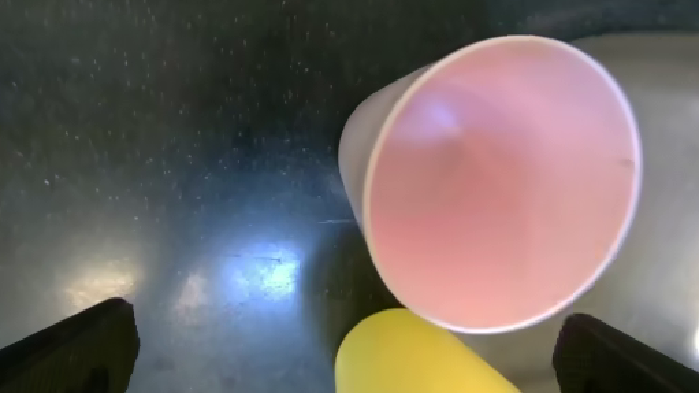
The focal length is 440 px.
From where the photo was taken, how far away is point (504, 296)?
0.14 m

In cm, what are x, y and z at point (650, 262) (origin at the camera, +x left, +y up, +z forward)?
(-16.1, -3.5, 24.6)

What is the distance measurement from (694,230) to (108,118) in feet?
0.96

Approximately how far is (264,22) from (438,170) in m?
0.09

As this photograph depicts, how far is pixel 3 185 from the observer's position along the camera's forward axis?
156mm

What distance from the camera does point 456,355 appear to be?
0.16 metres

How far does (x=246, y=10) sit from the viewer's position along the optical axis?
0.543ft

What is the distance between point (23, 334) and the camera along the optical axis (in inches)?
6.63

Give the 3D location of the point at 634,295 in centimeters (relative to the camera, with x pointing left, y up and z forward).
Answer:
(-15.3, -5.3, 24.7)

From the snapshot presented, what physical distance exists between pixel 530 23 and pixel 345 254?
12.8 cm

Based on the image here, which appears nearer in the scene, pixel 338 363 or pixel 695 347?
pixel 338 363

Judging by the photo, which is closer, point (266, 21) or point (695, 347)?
point (266, 21)

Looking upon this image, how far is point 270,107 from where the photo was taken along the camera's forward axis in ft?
0.57

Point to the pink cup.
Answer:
[495, 186]

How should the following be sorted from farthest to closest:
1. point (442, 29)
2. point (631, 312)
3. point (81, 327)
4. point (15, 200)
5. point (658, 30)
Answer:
point (631, 312) > point (658, 30) > point (442, 29) > point (15, 200) > point (81, 327)

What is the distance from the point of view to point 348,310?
0.665 ft

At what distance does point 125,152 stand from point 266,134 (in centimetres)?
5.4

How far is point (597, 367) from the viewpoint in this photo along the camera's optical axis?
0.09m
